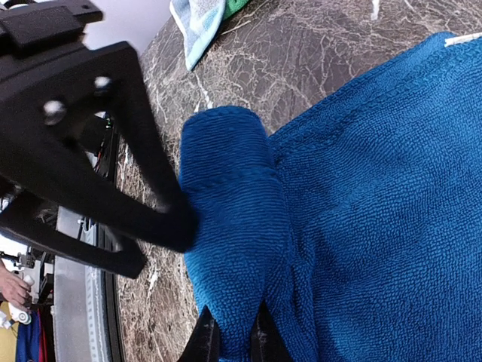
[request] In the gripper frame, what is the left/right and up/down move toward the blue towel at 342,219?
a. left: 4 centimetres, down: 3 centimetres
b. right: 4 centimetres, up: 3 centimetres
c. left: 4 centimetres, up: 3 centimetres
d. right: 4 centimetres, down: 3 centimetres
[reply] b.
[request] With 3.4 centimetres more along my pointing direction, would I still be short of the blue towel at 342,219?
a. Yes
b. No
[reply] b.
